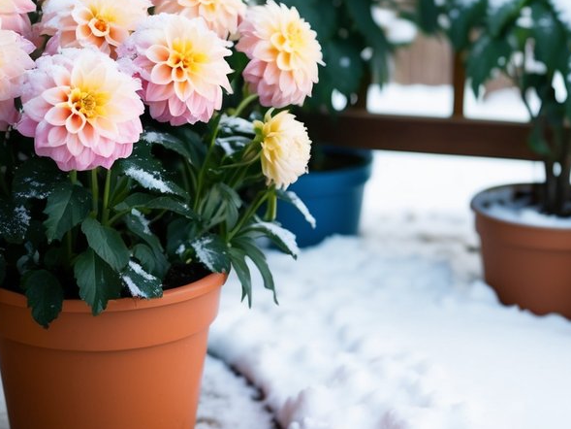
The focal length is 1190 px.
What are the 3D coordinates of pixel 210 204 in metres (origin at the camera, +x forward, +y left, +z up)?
(1.81, 0.11, 0.02)

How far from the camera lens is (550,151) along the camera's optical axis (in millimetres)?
2497

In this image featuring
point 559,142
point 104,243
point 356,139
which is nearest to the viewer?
point 104,243

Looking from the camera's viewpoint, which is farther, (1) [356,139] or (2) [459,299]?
(1) [356,139]

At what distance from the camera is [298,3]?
253 centimetres

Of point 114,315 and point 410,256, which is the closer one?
point 114,315

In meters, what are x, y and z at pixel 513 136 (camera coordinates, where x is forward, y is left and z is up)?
(2.85, -0.55, 0.19)

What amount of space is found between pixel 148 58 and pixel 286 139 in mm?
228

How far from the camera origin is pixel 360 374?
6.76ft

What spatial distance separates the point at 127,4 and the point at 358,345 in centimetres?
84

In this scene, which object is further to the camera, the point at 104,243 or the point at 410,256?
the point at 410,256

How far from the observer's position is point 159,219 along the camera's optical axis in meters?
1.86

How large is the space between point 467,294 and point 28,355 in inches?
41.5

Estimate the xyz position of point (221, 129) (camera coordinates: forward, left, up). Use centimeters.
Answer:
(184, 10, 13)

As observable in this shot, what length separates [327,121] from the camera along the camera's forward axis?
290 cm

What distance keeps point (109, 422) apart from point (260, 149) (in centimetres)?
47

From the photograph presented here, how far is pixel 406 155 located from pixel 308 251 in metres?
1.30

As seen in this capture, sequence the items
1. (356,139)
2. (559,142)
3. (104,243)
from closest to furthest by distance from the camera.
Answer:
(104,243), (559,142), (356,139)

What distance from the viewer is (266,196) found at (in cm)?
182

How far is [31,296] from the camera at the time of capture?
165cm

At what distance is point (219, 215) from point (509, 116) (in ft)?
10.8

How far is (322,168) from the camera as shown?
9.21 ft

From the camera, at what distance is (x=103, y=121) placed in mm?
1500
